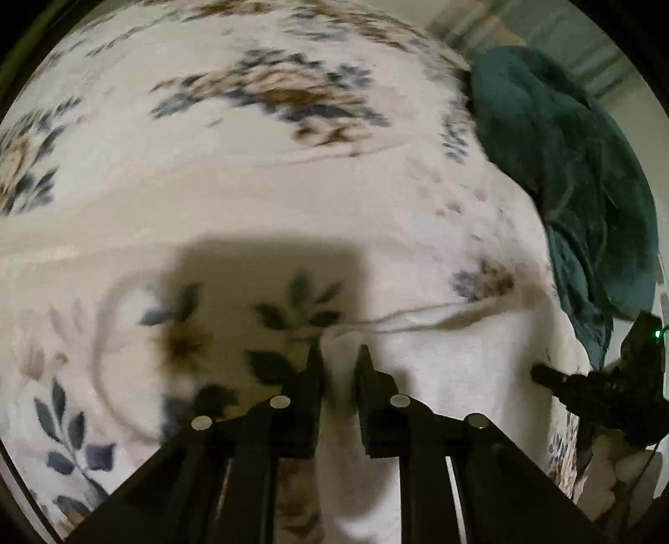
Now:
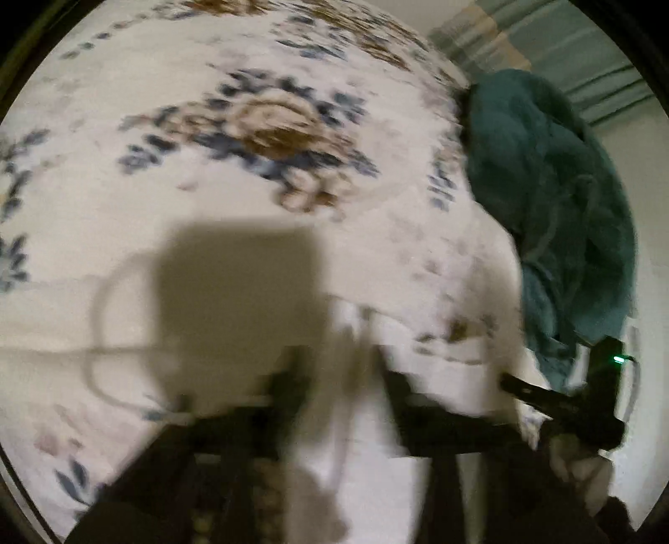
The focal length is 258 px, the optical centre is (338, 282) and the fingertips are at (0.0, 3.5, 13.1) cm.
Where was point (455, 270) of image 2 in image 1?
[478, 213]
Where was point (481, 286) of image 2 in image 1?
[507, 233]
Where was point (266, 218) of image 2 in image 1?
[285, 148]
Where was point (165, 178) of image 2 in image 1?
[193, 119]
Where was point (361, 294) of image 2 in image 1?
[384, 217]
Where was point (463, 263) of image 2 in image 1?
[485, 208]
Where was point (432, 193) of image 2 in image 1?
[445, 147]
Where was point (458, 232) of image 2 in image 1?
[475, 182]
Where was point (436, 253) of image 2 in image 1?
[456, 196]
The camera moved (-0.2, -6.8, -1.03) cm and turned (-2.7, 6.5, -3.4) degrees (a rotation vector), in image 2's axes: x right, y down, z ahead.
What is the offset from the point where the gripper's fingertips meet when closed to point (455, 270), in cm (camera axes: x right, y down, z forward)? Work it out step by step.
In image 1: (478, 213)
Lens distortion: too large to triangulate
Depth ≈ 28.2 cm
Right of the camera ≈ 13.8 cm
Down from the camera ≈ -1.4 cm
Offset = (right, down, depth) - fingertips = (13.8, -1.4, 28.2) - (0.0, 3.5, 13.1) = (13.8, -4.9, 15.1) cm
Between the fingers? no
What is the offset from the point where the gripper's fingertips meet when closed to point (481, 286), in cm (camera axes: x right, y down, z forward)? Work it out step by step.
In image 1: (507, 233)
Lens distortion: too large to triangulate
Depth ≈ 30.3 cm
Right of the camera ≈ 19.0 cm
Down from the camera ≈ 0.5 cm
Offset = (right, down, depth) - fingertips = (19.0, 0.5, 30.3) - (0.0, 3.5, 13.1) = (19.0, -3.0, 17.2) cm
Between the fingers? no
